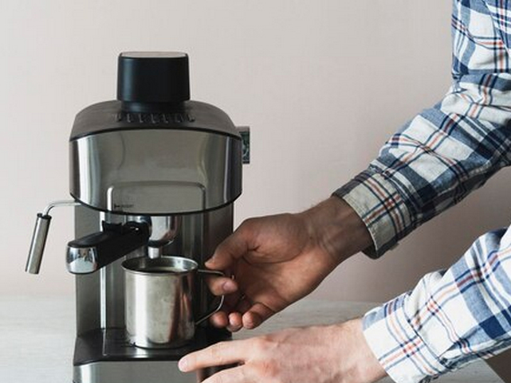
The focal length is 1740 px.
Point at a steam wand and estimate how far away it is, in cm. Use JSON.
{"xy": [42, 236], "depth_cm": 172.1}
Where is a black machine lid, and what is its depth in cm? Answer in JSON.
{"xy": [152, 99], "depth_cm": 172.0}
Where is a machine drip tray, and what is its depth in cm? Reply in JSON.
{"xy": [135, 362], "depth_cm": 170.1}
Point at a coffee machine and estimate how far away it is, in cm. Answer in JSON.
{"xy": [143, 212], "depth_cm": 165.2}
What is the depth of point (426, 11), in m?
2.076
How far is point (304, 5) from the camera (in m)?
2.068
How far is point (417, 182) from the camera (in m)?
1.877
